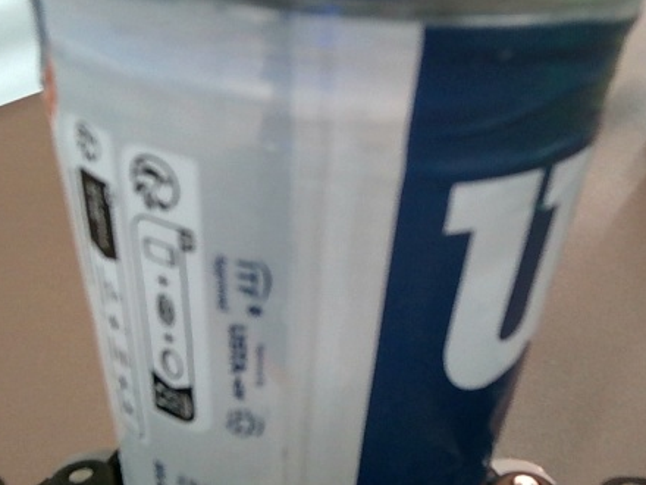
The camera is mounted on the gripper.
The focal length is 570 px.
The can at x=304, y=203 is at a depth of 5.9 cm.
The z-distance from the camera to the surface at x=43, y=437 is 24.3 cm.
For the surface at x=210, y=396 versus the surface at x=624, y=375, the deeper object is the surface at x=624, y=375.
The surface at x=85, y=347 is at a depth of 27.7 cm.
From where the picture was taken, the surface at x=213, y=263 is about 6.4 cm away.
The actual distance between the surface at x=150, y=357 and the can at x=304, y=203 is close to 3.1 cm.
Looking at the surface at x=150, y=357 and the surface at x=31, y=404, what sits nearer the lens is the surface at x=150, y=357.
